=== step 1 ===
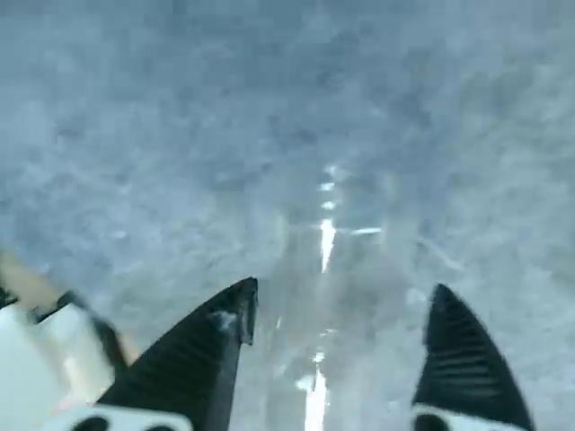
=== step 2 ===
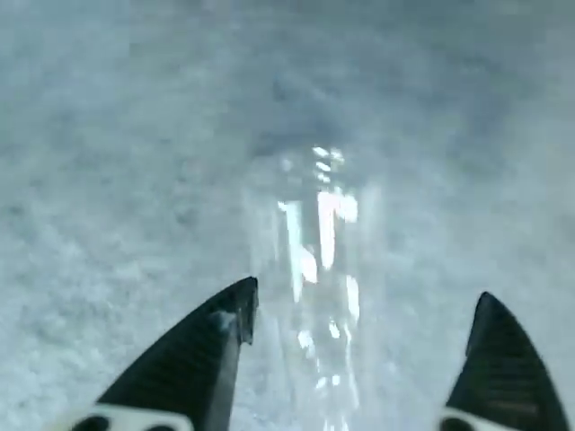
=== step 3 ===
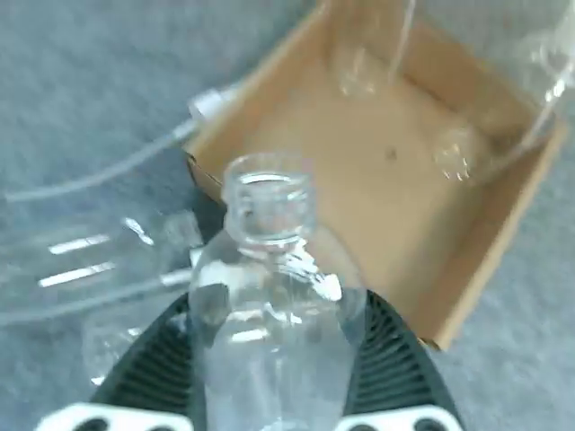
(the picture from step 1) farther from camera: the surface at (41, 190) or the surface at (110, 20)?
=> The surface at (41, 190).
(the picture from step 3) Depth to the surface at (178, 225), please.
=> Roughly 0.228 m from the viewpoint.
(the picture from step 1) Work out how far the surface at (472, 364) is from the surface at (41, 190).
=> Straight line: 0.155 m.
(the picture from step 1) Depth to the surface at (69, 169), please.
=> Its depth is about 0.148 m.
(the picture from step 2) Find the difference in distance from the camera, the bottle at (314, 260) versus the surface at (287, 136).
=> My estimate is 0.023 m.
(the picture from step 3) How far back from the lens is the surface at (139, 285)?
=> About 0.216 m from the camera.
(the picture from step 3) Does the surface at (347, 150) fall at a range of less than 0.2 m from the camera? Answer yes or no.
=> no
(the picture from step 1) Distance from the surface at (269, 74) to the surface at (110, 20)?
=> I get 0.050 m.
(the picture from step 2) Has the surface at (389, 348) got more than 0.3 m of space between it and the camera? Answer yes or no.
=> no
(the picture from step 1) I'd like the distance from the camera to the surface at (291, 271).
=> Close to 0.150 m.
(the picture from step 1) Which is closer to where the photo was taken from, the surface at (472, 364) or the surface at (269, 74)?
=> Looks like the surface at (472, 364).
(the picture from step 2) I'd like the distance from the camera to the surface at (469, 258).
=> The surface at (469, 258) sits about 0.165 m away.
